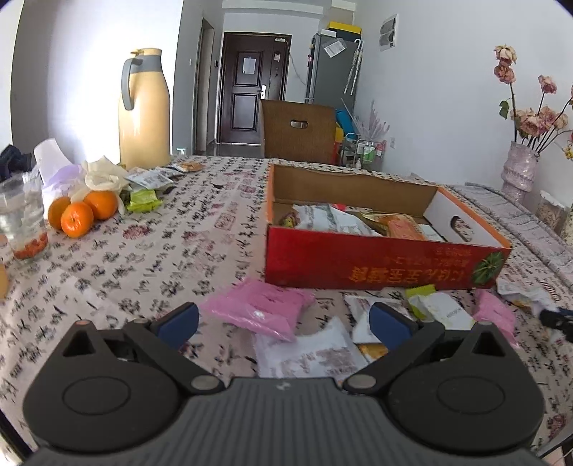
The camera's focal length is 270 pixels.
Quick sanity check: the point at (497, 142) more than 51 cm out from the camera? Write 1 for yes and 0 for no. 1
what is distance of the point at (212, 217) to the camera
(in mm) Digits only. 396
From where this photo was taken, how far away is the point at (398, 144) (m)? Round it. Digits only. 1.82
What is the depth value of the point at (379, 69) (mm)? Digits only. 2068
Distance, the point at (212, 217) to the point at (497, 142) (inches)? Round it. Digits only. 47
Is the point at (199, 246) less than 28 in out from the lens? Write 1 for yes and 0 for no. 1
